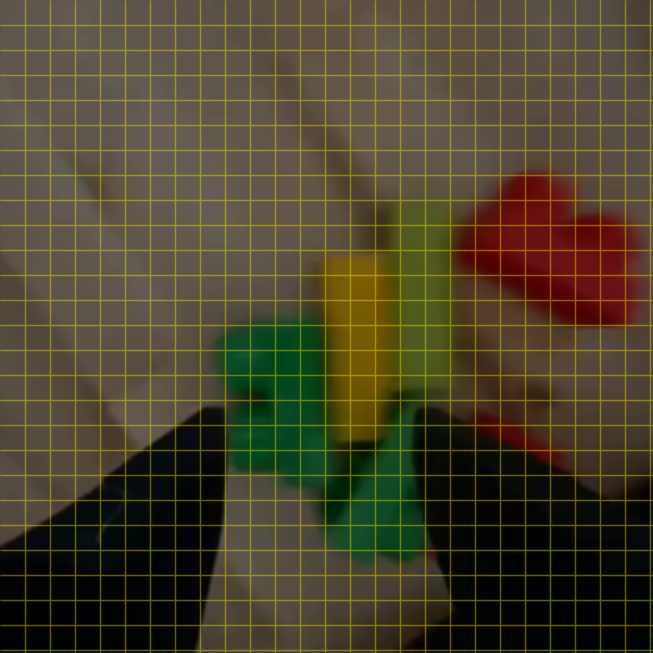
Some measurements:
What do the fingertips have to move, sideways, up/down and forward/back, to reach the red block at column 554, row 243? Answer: Right by 9.2 centimetres, up by 1.0 centimetres, forward by 11.3 centimetres
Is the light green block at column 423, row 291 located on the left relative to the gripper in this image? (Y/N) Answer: N
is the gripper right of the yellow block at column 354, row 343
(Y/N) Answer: N
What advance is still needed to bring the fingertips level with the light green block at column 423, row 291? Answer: Roughly 12.3 centimetres
